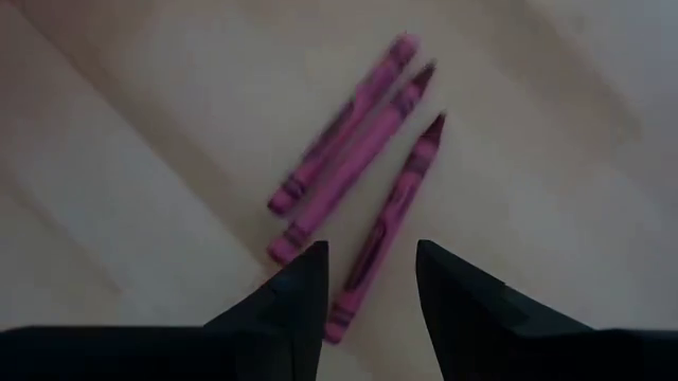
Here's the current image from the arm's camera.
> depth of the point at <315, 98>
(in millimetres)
130mm
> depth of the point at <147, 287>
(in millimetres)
131mm
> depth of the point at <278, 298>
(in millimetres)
66mm
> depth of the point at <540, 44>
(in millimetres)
127mm
